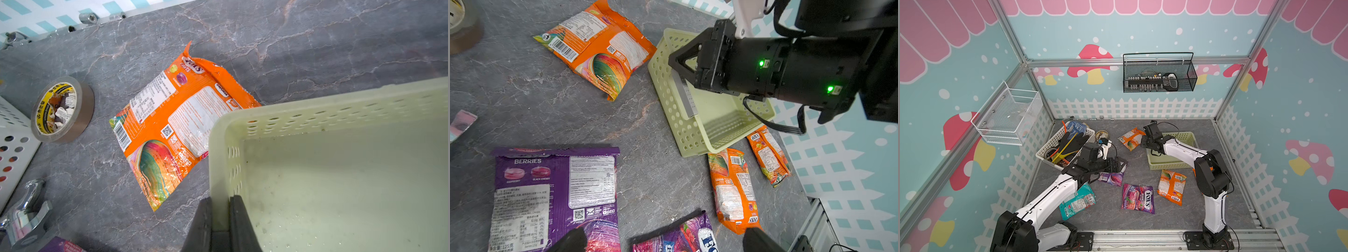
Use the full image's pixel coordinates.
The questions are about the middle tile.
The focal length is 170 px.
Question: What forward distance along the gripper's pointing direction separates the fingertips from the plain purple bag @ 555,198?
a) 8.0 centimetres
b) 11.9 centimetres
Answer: a)

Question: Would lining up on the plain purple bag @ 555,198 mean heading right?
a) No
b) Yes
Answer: a)

